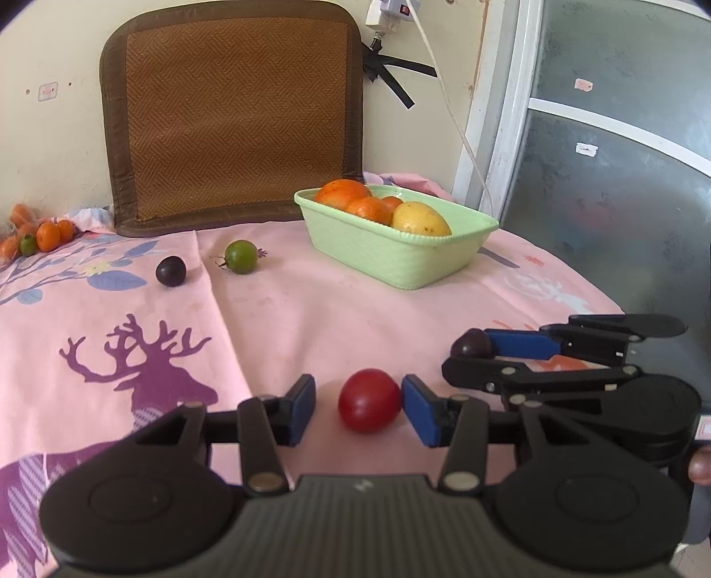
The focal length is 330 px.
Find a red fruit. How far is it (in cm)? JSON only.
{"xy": [369, 399], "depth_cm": 13.6}
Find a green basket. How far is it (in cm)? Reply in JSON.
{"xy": [399, 263], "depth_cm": 26.2}
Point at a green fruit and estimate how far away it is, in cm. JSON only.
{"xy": [241, 256], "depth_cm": 25.8}
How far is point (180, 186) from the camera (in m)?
0.40
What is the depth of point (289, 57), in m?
0.37
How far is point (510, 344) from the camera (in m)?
0.20
